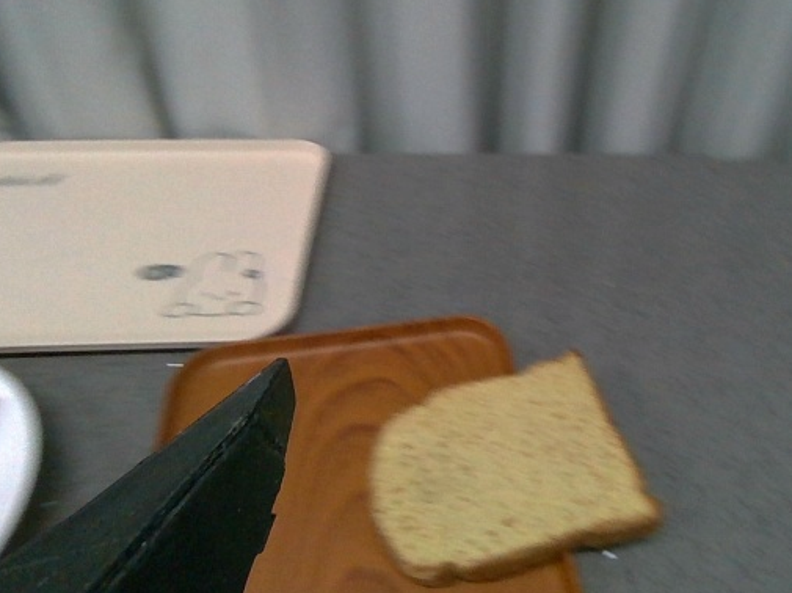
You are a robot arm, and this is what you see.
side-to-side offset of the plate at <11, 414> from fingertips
Left by 0.282 m.
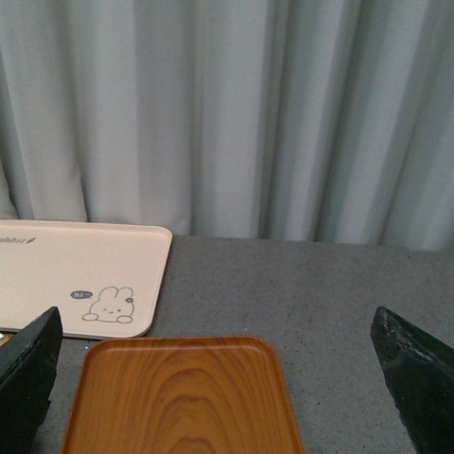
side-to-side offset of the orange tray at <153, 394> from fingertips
Left by 0.035 m.
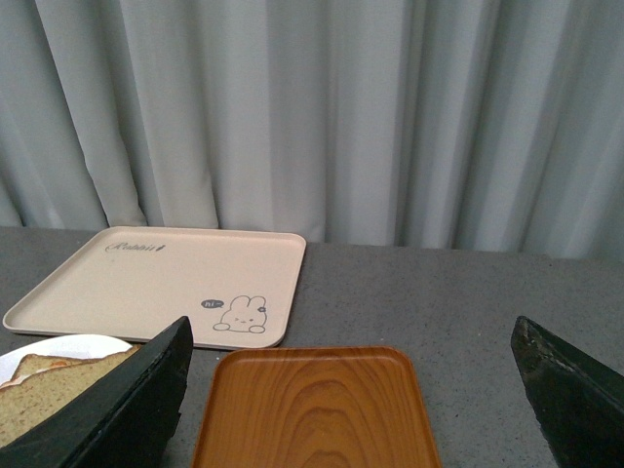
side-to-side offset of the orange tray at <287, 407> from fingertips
Left by 0.035 m.
